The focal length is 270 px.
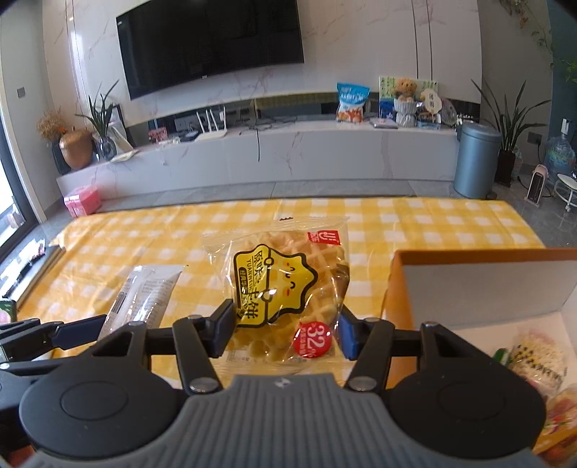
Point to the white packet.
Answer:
(144,295)

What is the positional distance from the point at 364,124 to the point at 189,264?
1.341 m

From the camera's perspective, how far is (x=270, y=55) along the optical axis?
1240mm

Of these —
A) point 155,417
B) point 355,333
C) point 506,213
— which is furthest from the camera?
point 506,213

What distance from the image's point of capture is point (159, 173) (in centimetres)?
159.3

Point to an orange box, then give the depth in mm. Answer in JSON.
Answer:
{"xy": [469, 288], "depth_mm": 212}

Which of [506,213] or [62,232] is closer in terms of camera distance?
[506,213]

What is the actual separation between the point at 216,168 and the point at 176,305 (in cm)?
133.6

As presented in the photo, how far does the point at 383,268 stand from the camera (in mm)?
345

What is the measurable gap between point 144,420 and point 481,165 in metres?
1.556

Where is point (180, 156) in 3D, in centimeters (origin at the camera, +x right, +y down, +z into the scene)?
(-63.3, -53.2, 151.4)

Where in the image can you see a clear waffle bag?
(285, 288)

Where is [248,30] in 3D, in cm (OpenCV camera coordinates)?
(-19.6, -117.8, 114.5)

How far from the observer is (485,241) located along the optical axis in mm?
356

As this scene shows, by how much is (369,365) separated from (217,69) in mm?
1674

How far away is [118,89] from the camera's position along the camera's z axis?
1.474 m

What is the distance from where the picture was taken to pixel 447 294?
220 mm

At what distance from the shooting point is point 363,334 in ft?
0.319

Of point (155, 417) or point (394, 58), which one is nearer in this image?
point (155, 417)

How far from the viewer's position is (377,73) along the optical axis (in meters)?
1.295
